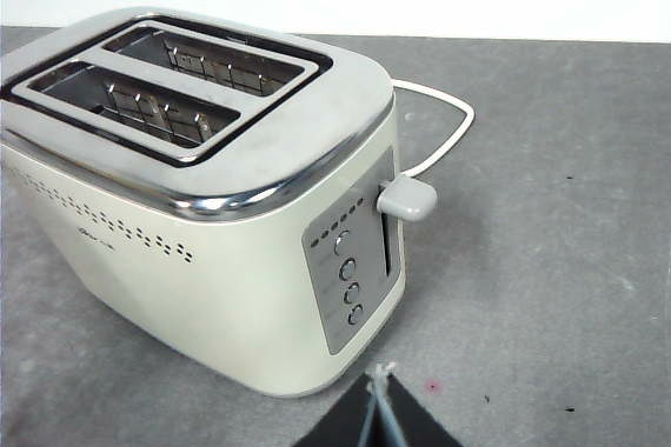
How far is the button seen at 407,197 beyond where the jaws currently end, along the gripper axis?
174 mm or so.
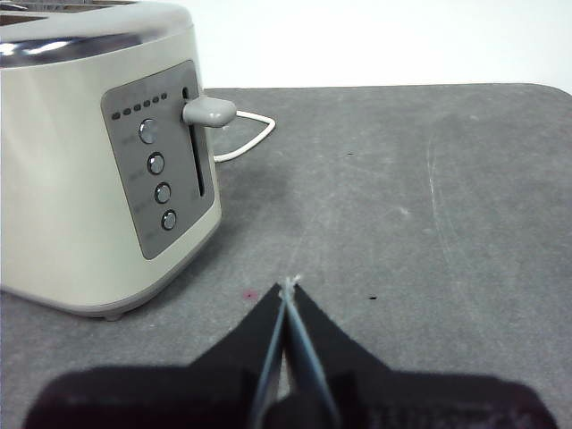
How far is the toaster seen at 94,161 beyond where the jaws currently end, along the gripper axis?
92 mm or so.
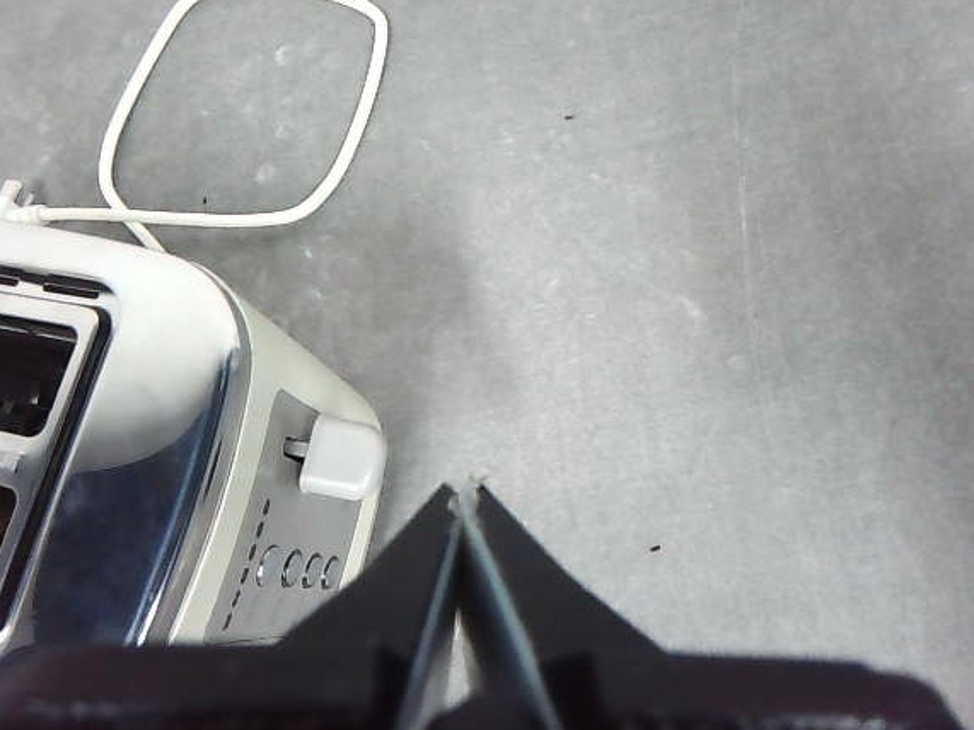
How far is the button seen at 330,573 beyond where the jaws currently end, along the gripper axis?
156 mm or so.
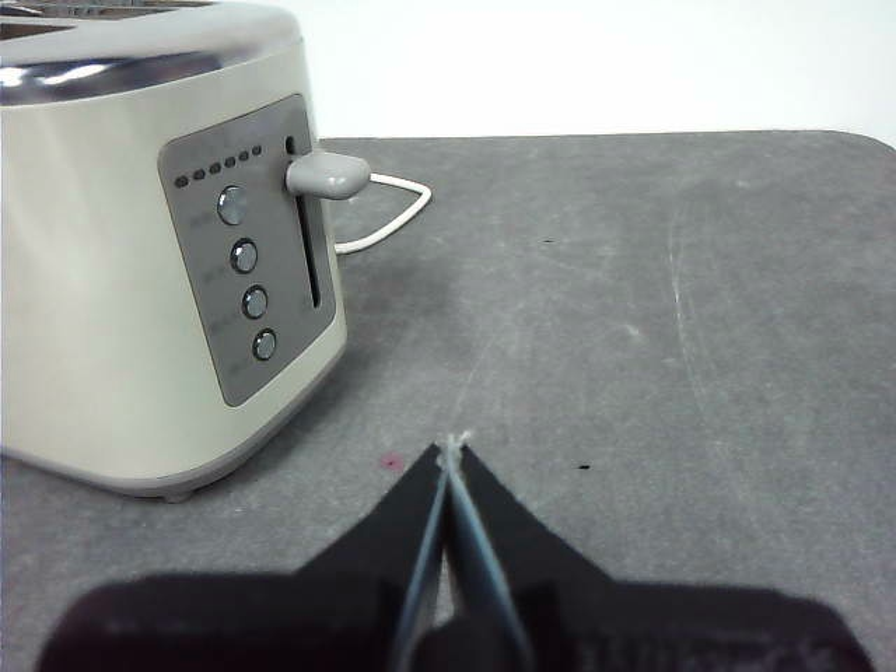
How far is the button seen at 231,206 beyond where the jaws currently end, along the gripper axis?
122 mm or so.
